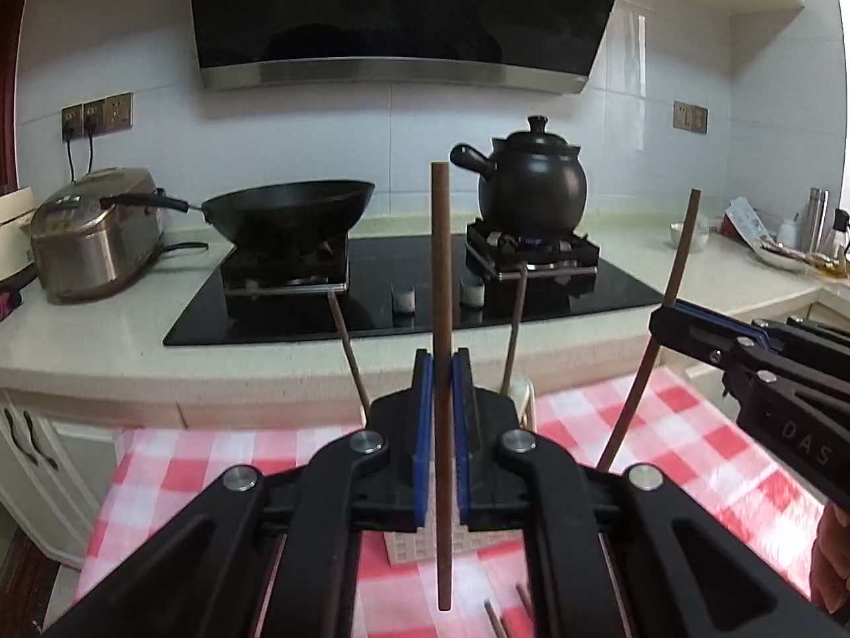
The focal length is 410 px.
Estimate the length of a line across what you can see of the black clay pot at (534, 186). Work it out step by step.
True size ≈ 20.3 cm
Opposite edges: (479, 202), (580, 163)
Size in pixels = √((580 − 479)² + (202 − 163)²) = 108 px
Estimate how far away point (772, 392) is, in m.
0.087
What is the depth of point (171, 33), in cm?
72.5
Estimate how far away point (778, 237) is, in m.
0.952
